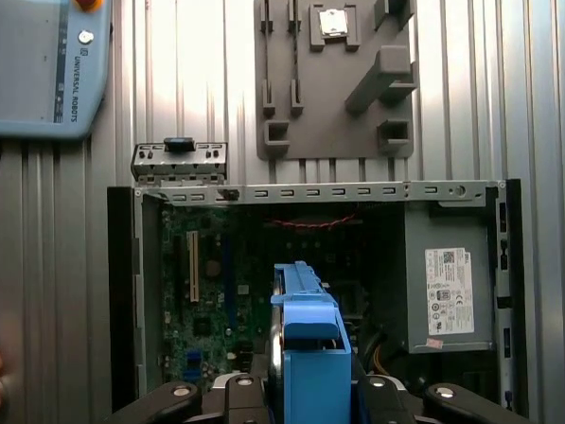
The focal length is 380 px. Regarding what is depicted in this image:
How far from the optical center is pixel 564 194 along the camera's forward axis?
0.519 m

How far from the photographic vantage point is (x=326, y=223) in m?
0.325

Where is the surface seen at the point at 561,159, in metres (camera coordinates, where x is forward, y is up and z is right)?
(0.521, 0.073, 0.387)

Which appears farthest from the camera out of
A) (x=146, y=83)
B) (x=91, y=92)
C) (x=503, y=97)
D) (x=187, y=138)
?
(x=503, y=97)

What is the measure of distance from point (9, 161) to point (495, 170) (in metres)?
0.643

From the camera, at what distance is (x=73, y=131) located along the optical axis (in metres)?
0.443

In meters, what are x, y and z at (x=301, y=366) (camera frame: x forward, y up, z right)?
(0.111, -0.046, 0.006)

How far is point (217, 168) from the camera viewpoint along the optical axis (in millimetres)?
356

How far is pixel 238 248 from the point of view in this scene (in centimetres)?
46.7

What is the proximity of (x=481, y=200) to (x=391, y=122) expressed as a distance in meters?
0.168

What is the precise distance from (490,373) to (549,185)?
12.27 inches

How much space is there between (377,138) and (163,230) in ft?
0.985

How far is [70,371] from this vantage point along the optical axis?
1.529 ft

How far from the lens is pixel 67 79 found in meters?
0.445

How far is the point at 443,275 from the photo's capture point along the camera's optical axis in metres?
0.340

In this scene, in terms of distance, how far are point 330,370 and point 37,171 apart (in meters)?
0.499

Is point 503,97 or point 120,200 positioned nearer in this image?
point 120,200

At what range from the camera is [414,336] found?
33.7 centimetres

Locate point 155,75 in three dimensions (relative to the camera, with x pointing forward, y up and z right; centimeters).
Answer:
(48.8, 18.0, -16.7)

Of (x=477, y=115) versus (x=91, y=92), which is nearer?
(x=91, y=92)

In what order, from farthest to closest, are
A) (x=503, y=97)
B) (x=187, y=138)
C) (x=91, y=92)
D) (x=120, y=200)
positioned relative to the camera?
(x=503, y=97)
(x=91, y=92)
(x=187, y=138)
(x=120, y=200)

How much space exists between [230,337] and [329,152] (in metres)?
0.267

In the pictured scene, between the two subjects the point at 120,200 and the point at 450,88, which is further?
the point at 450,88
